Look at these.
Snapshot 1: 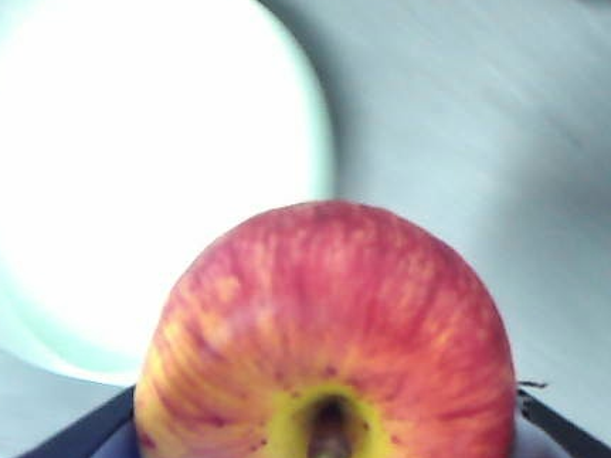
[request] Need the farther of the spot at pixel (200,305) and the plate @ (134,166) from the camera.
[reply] plate @ (134,166)
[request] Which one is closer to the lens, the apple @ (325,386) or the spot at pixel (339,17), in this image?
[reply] apple @ (325,386)
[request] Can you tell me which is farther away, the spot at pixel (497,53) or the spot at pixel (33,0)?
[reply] spot at pixel (33,0)
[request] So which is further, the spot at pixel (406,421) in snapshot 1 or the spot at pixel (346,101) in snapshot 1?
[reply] spot at pixel (346,101) in snapshot 1
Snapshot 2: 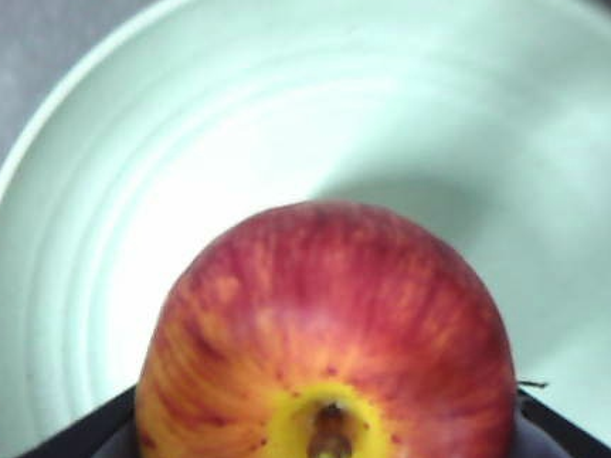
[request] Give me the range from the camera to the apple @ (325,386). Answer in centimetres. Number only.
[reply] 10.2
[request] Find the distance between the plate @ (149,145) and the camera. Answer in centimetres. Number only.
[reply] 17.6
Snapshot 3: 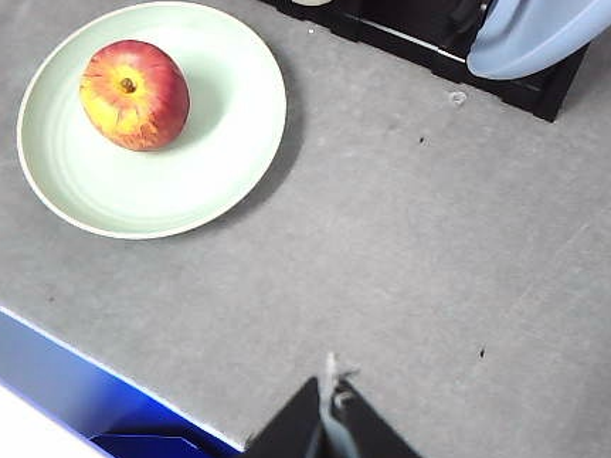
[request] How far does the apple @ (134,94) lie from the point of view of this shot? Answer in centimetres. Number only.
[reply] 44.3
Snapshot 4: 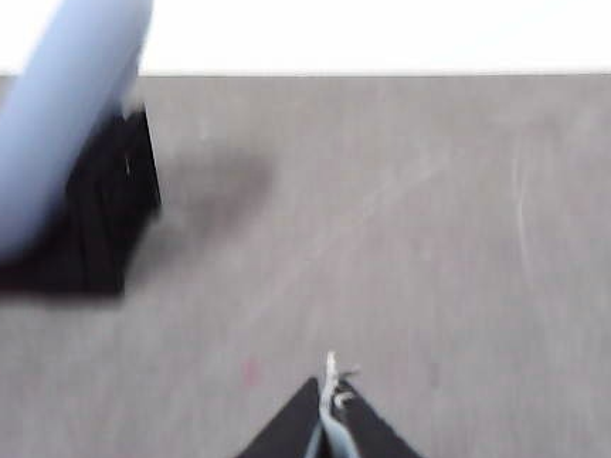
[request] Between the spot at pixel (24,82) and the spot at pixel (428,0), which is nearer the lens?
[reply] spot at pixel (24,82)
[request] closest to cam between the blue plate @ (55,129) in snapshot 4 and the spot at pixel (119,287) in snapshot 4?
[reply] blue plate @ (55,129) in snapshot 4
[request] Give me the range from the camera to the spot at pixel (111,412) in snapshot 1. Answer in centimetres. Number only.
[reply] 12.1
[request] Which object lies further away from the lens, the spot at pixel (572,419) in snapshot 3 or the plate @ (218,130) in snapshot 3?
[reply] plate @ (218,130) in snapshot 3
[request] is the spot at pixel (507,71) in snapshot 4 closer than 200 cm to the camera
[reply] yes
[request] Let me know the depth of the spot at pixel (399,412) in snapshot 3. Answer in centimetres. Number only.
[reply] 40.7
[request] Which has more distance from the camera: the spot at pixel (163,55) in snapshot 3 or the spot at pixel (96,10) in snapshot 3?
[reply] spot at pixel (96,10) in snapshot 3
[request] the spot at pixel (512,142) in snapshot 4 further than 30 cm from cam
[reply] yes
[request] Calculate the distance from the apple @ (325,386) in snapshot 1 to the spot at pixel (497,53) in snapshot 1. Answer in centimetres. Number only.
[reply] 21.8
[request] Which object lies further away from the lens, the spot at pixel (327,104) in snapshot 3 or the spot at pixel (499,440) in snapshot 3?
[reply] spot at pixel (327,104) in snapshot 3
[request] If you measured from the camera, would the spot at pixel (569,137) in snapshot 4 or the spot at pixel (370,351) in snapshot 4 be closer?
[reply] spot at pixel (370,351) in snapshot 4
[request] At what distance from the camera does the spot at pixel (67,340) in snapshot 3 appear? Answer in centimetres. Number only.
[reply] 44.5
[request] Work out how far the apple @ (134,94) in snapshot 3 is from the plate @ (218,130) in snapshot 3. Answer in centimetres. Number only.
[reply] 7.4
